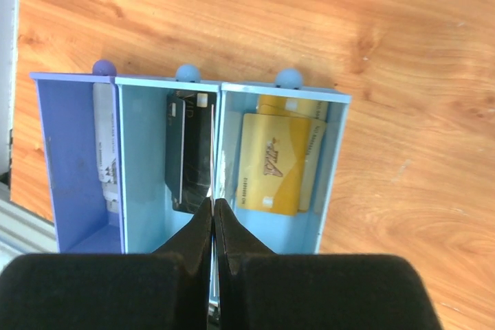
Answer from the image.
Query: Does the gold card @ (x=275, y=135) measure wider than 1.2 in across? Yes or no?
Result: Yes
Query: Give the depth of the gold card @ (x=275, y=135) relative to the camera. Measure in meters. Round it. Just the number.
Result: 0.25
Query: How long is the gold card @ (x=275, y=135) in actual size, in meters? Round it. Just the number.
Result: 0.08
